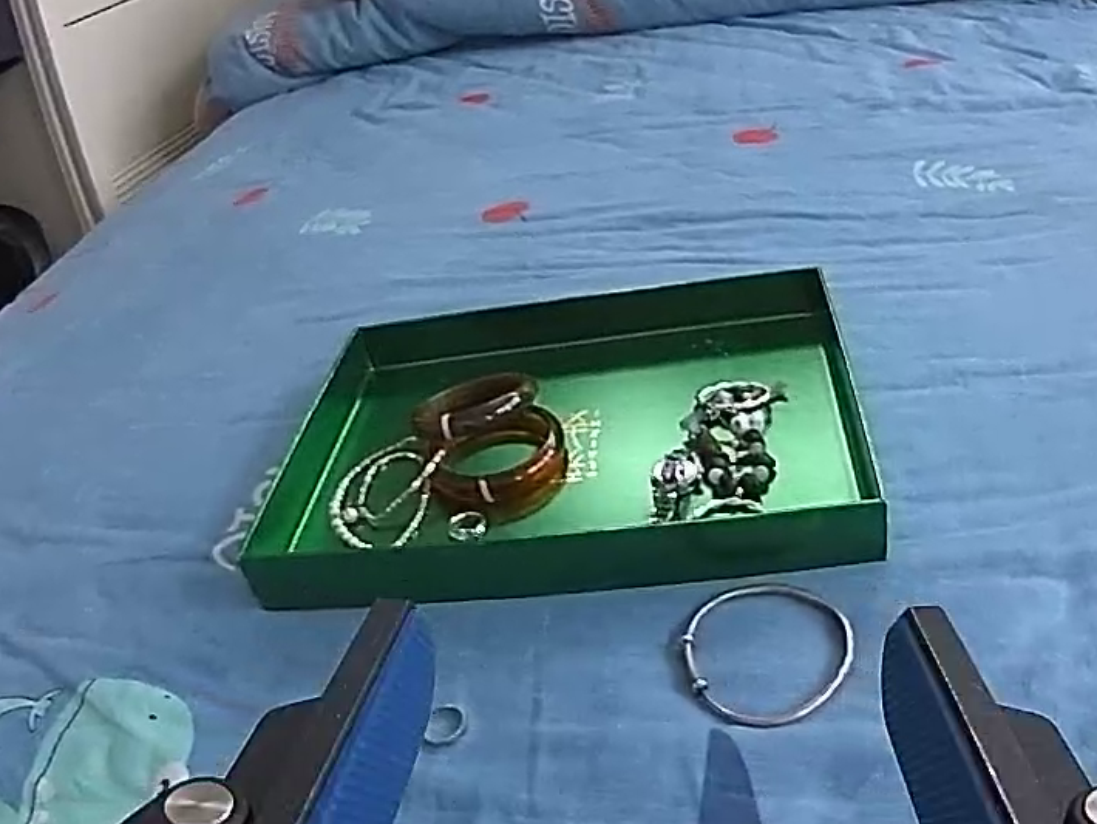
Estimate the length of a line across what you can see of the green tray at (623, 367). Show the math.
Actual size ≈ 31.1 cm
Edges: (275, 485), (859, 411)
Size in the image = sqrt((859 - 275)^2 + (485 - 411)^2) = 589 px
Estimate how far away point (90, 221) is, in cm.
150.5
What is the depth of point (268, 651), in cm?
40.8
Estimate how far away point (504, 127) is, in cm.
104.9
